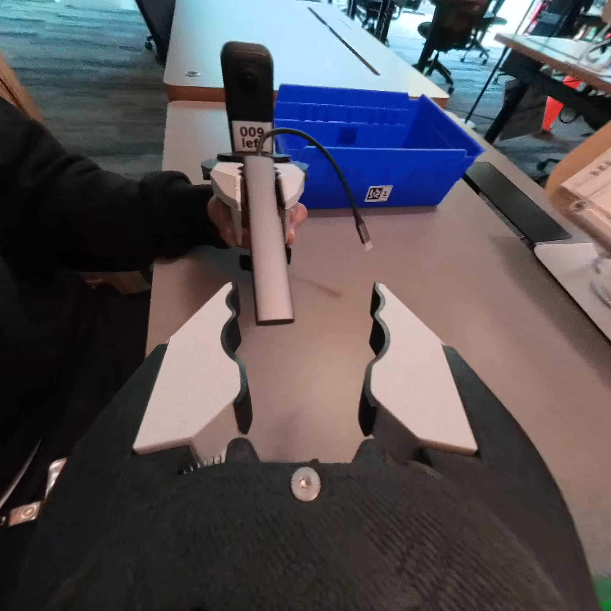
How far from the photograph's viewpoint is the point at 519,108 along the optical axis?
203.0 centimetres

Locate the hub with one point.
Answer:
(269,238)

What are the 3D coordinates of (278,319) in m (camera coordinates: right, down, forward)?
(-0.014, 0.008, 0.138)

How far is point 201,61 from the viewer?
0.678m

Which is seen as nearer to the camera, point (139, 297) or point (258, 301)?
point (258, 301)

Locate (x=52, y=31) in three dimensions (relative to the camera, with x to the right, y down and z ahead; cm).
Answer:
(-279.0, -301.5, 282.2)

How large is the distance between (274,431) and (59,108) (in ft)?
10.065

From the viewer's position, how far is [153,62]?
106.22 inches

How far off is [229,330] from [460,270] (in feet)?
1.292

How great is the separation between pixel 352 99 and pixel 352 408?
531mm

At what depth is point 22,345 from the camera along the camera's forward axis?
23.4 cm

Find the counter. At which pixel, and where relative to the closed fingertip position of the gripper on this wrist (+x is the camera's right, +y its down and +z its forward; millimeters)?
[430, 281], offset (178, -20, 213)

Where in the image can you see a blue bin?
[380,172]

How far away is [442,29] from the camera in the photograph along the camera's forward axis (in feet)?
8.414

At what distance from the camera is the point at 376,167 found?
1.225ft

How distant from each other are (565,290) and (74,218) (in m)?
0.662

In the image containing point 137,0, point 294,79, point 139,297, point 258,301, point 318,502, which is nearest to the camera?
point 318,502

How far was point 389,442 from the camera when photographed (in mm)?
69

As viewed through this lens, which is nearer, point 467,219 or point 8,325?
point 8,325

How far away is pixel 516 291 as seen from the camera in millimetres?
373
